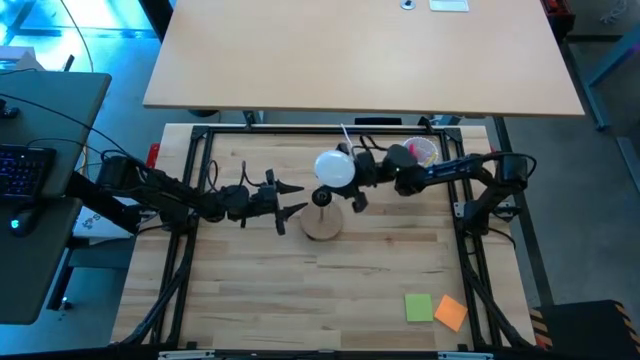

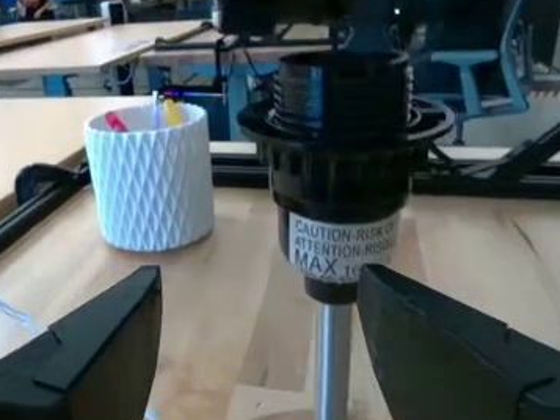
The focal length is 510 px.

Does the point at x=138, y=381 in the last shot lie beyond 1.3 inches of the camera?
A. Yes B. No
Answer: A
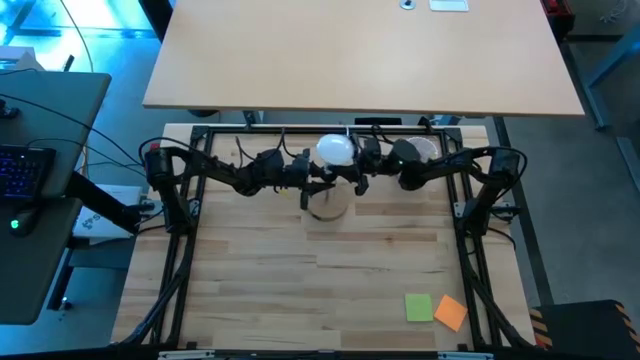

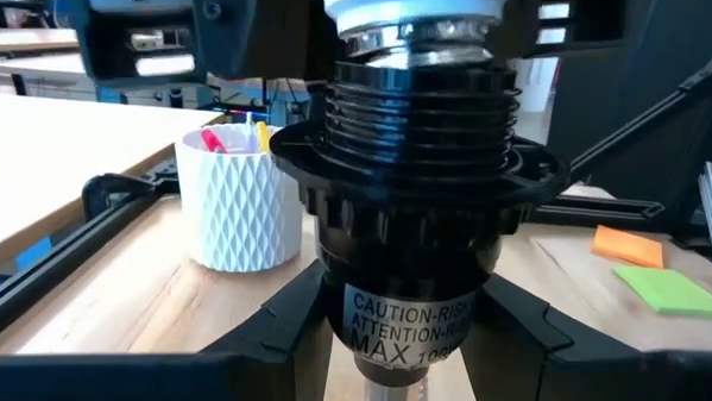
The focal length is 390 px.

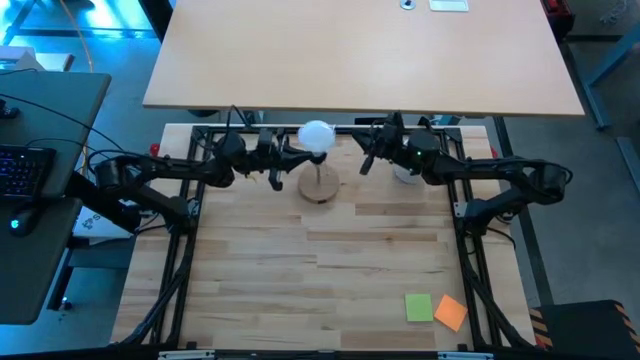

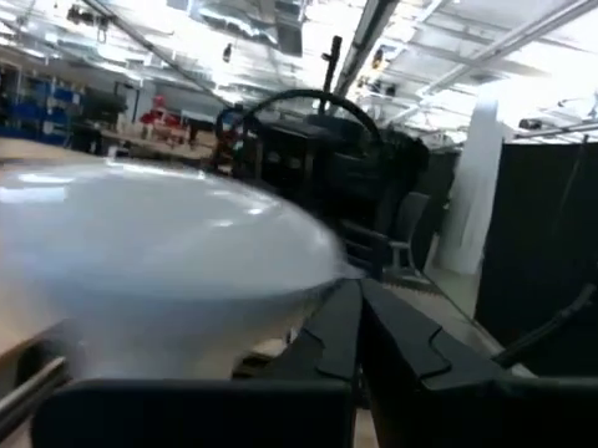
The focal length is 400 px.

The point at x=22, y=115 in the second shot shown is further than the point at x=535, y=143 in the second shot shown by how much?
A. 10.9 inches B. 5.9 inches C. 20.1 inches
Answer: C
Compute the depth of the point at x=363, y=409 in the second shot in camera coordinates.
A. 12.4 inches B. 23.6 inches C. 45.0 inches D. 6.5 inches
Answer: A
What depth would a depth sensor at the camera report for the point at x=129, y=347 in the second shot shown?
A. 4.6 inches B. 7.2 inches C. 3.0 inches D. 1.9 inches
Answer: C
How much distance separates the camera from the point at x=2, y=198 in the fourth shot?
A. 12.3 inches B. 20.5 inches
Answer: B
